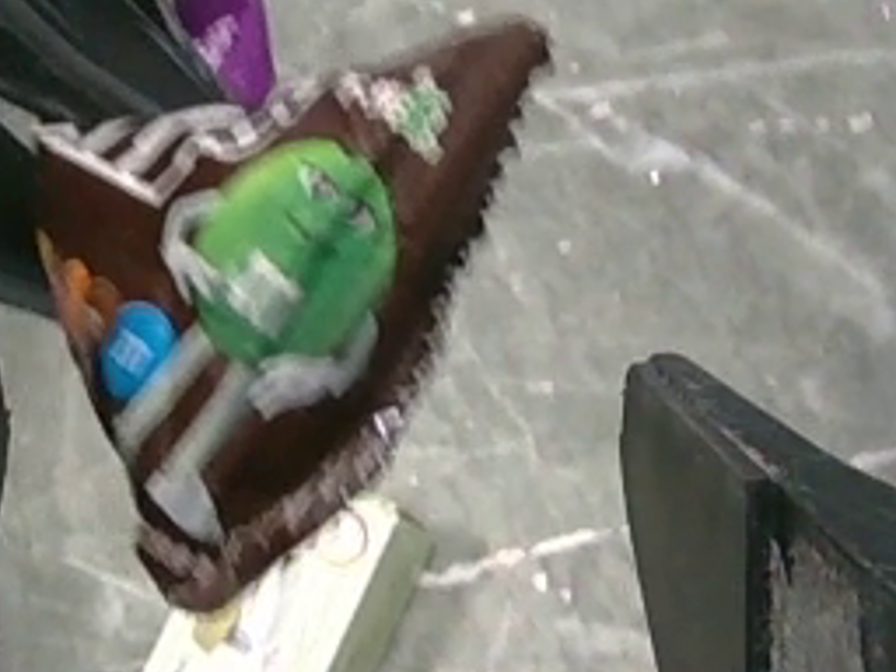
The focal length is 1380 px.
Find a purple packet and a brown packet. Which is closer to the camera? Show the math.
Purple packet: pixel (225, 22), depth ≈ 20.4 cm
Brown packet: pixel (250, 267), depth ≈ 12.7 cm
Compare the depths: 12.7 < 20.4
Answer: brown packet
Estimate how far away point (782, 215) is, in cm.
41.7
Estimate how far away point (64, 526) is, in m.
0.48
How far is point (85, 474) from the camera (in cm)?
48.2
